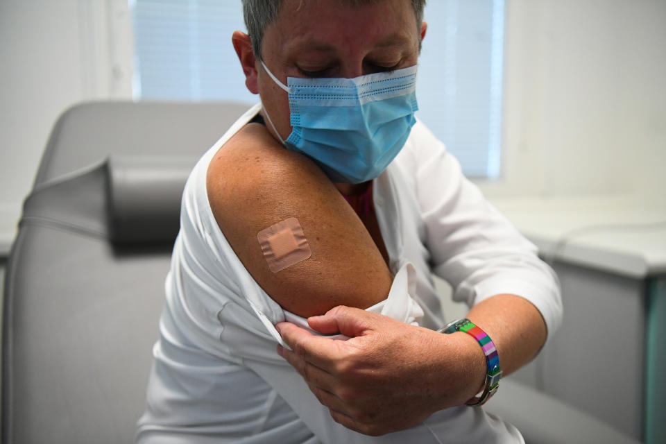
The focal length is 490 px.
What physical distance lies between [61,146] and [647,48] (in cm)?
247

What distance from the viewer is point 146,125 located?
1403mm

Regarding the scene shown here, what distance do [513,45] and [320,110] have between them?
6.60 ft

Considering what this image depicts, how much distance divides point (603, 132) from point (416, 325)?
2.26 m

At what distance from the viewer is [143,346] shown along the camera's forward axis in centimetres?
114

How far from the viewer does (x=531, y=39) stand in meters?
2.32

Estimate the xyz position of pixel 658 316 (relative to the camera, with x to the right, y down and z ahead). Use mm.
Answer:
(901, 260, 1362)

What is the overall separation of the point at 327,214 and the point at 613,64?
2.39m

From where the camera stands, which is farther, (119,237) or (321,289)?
(119,237)

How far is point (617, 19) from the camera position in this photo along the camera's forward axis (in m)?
2.37

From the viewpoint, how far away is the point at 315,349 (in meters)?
0.55

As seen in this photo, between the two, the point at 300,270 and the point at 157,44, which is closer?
the point at 300,270

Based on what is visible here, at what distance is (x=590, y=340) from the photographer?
5.06ft

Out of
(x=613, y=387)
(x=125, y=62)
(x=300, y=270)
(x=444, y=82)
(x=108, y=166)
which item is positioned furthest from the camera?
(x=444, y=82)

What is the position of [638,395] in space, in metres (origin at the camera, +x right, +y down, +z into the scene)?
(0.88, 0.50, 1.42)

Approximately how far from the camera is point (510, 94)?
2.36 m

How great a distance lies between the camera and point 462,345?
62 cm

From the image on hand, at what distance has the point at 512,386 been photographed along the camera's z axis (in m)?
1.03

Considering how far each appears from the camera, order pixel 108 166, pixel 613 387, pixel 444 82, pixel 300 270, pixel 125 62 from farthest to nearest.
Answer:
1. pixel 444 82
2. pixel 125 62
3. pixel 613 387
4. pixel 108 166
5. pixel 300 270

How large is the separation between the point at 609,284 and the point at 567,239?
0.20 m

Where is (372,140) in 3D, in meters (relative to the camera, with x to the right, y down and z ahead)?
(0.05, -0.11, 0.66)

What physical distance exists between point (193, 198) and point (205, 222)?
6cm

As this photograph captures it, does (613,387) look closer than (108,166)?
No
